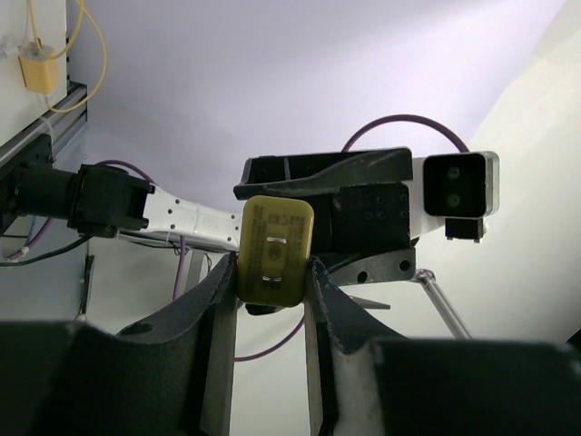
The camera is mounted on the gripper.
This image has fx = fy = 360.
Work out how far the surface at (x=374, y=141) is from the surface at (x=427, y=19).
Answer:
Roughly 24.8 centimeters.
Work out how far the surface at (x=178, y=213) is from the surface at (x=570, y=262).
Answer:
Roughly 137.8 centimeters.
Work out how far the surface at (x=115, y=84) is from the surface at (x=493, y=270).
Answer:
Roughly 123.6 centimeters.
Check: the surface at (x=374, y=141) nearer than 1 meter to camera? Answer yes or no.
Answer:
yes
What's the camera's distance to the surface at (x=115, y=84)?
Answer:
The camera is 65.0 centimeters from the surface at (x=115, y=84).
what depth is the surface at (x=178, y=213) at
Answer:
Somewhere near 49.4 centimeters.
